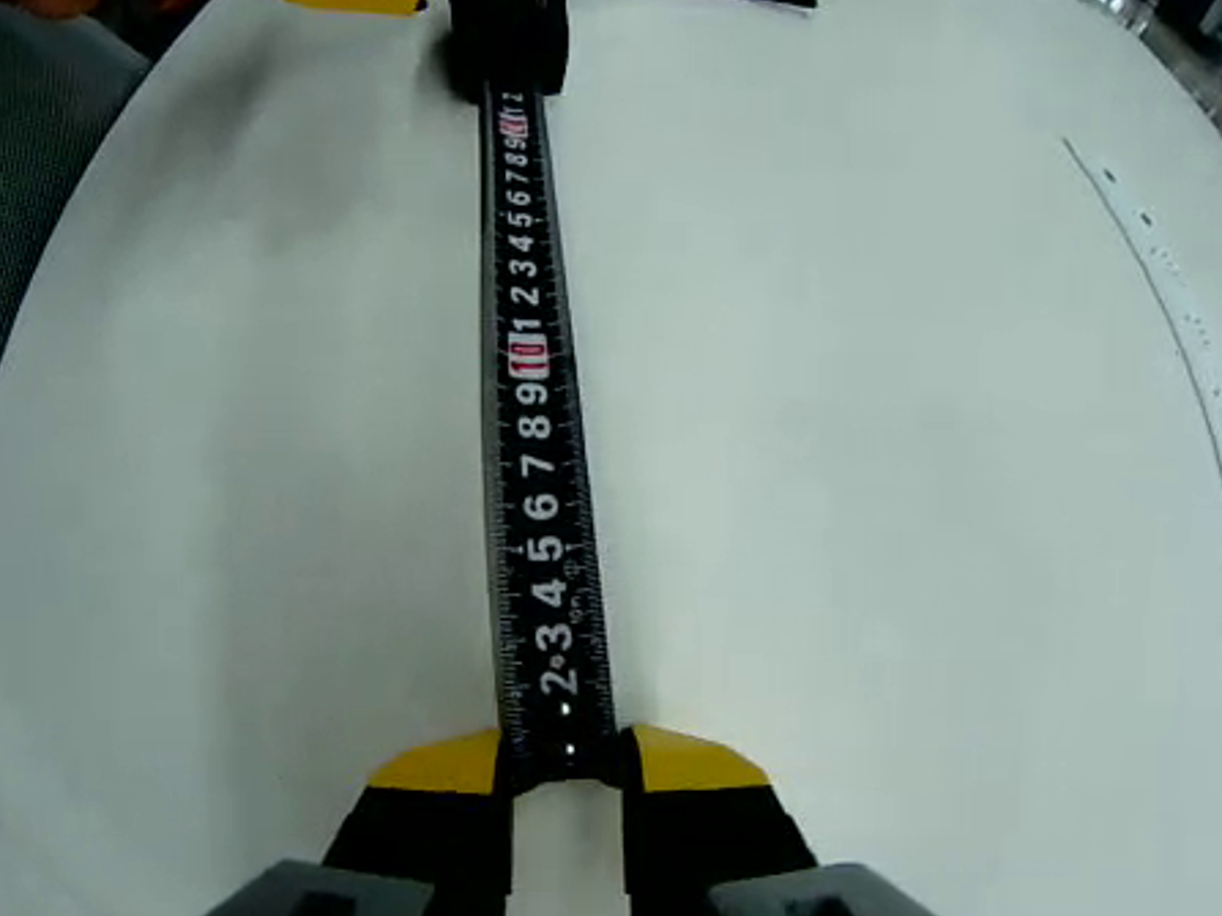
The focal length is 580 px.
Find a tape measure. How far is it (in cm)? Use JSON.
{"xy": [550, 630], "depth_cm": 11.5}
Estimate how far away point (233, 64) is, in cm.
23.6
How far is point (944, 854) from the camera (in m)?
0.106
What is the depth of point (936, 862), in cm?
10.6
